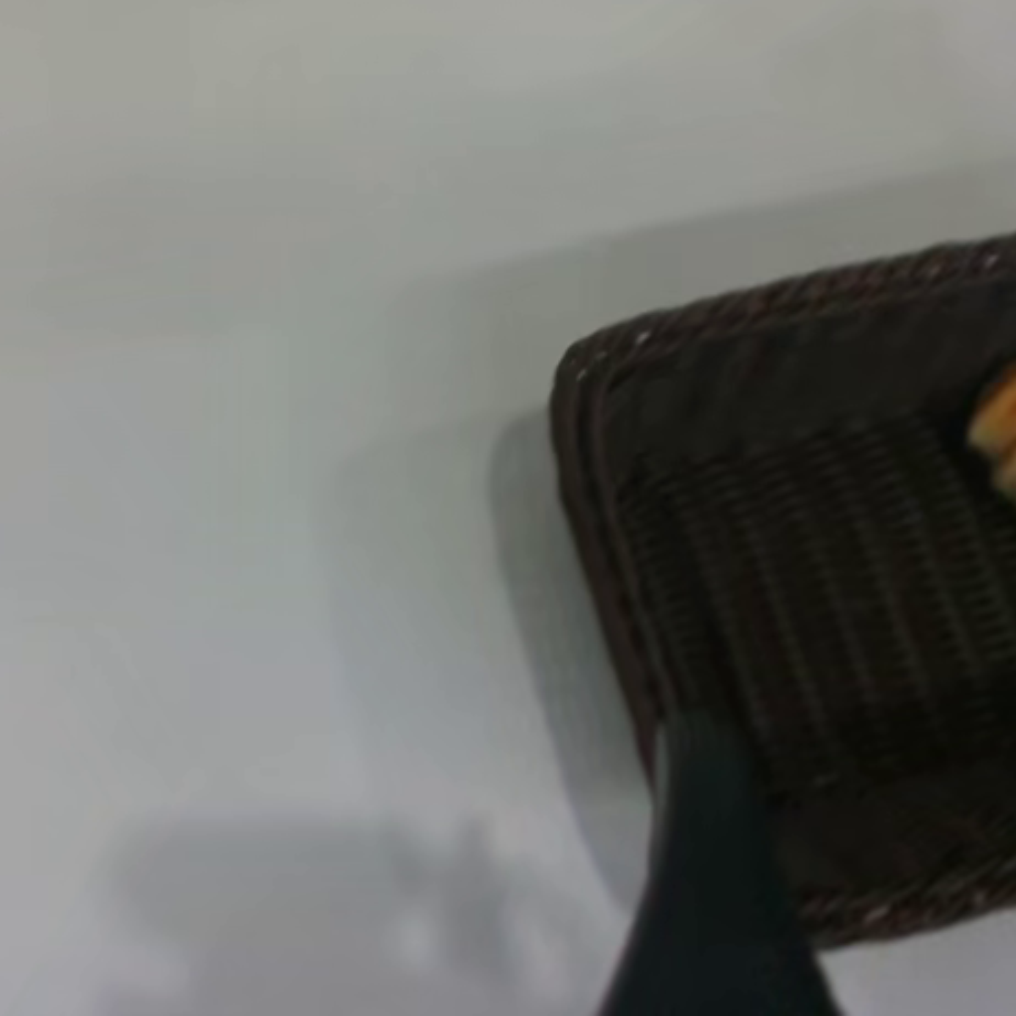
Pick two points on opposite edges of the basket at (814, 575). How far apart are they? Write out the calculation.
True size: about 19.9 cm
Opposite edges: (850, 268), (986, 909)
Apparent size = sqrt((986 - 850)^2 + (909 - 268)^2) = 655 px
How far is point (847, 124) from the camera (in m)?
0.57
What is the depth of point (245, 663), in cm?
48.6
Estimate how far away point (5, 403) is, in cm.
50.5
